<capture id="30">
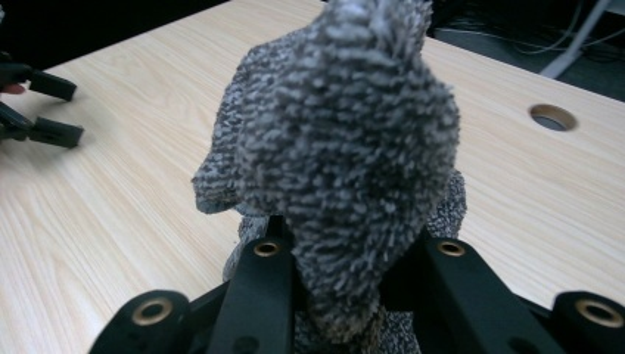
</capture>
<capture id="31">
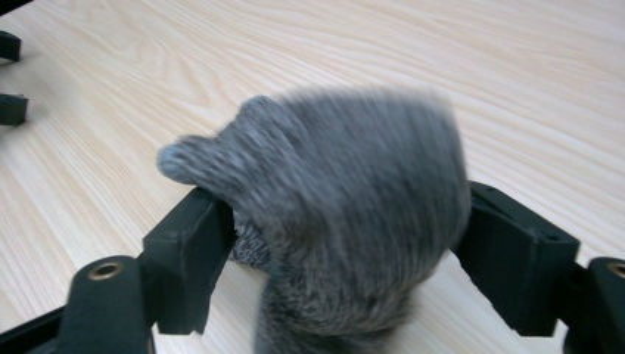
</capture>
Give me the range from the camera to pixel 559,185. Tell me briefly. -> The range from the camera to pixel 559,185 is 0.189 m.
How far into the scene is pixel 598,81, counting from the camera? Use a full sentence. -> From the viewpoint of this photo, pixel 598,81 is 0.228 m away.
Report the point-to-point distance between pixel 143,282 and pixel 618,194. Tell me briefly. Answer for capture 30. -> The straight-line distance between pixel 143,282 and pixel 618,194 is 0.416 m.
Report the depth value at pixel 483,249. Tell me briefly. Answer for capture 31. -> The camera is separated from pixel 483,249 by 0.083 m.
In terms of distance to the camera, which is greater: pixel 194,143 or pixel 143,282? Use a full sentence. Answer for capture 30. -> Of pixel 194,143 and pixel 143,282, the more remote from the camera is pixel 194,143.
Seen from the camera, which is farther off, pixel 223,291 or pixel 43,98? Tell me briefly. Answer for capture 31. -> For pixel 223,291 versus pixel 43,98, the deeper object is pixel 43,98.
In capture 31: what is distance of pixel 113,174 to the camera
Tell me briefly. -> Pixel 113,174 is at a depth of 0.221 m.
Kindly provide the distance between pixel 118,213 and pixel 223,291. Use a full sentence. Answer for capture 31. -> The actual distance between pixel 118,213 and pixel 223,291 is close to 0.091 m.
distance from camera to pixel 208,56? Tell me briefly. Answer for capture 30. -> The picture puts pixel 208,56 at a depth of 0.460 m.
